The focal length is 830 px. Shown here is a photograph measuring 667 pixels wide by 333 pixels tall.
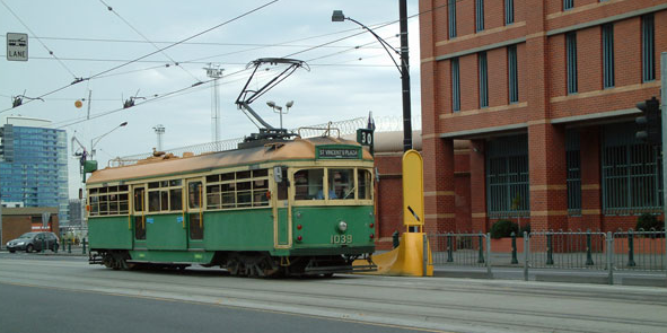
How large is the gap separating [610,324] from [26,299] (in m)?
10.5

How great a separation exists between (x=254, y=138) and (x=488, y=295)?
8365mm

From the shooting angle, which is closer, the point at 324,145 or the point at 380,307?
the point at 380,307

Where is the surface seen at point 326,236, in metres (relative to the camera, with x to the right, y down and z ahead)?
(-0.15, 1.54, 18.20)

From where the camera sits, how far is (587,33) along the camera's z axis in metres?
27.9

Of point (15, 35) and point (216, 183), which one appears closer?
point (216, 183)

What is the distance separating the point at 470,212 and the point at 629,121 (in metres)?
9.07

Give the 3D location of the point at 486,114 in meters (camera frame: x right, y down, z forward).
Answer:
(5.75, -1.95, 31.09)

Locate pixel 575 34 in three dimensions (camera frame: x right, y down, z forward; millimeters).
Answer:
(8291, -4533, 28489)

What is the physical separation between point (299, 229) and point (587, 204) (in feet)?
53.4

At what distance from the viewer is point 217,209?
1998 centimetres

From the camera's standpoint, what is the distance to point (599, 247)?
18.1 metres

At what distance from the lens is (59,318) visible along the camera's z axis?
39.9 ft

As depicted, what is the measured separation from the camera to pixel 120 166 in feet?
82.5

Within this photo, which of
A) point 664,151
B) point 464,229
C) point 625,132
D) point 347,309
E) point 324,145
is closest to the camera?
point 347,309

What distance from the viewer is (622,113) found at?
2666 centimetres

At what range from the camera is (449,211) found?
33.0m

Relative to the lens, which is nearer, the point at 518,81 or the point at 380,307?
the point at 380,307

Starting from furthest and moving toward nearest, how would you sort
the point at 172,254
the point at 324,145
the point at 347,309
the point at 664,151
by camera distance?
the point at 172,254, the point at 324,145, the point at 664,151, the point at 347,309

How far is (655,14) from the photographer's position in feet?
84.9

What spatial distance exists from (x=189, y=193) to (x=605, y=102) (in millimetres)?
14340

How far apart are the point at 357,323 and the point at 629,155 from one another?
70.5 ft

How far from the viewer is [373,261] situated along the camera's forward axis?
2053 cm
